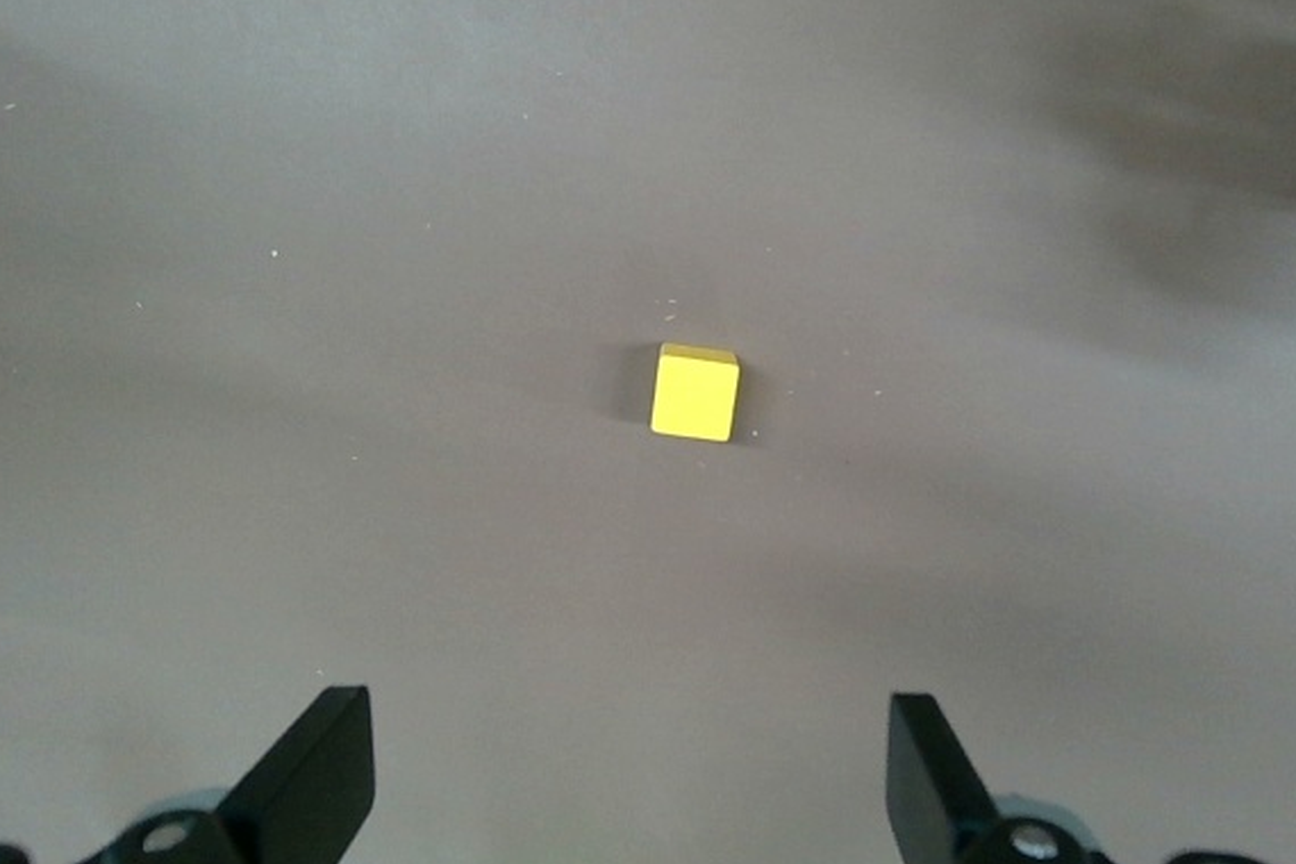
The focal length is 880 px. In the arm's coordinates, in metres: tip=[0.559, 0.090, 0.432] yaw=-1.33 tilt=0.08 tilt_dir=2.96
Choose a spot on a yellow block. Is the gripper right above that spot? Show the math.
Yellow block: at (694, 403)
Spot straight below the gripper: (692, 375)
Error right in the image ~ 0.001 m
Error up in the image ~ -0.018 m
Image right, in the arm's axes = (cos(yaw), sin(yaw)) = (cos(-1.33), sin(-1.33)) = (0.238, -0.971)
Image up, in the arm's axes = (-sin(yaw), cos(yaw)) = (0.971, 0.238)
Move = error right * image right + error up * image up = 0.001 * (0.238, -0.971) + (-0.018) * (0.971, 0.238) = (-0.017, -0.005) m
Target = tip + move = (0.559, 0.090) + (-0.017, -0.005) = (0.542, 0.085) m
Length of the move = sqrt((-0.017)**2 + (-0.005)**2) = 0.018 m
Lined up (within 0.02 m)? 0.018 < 0.02, so yes
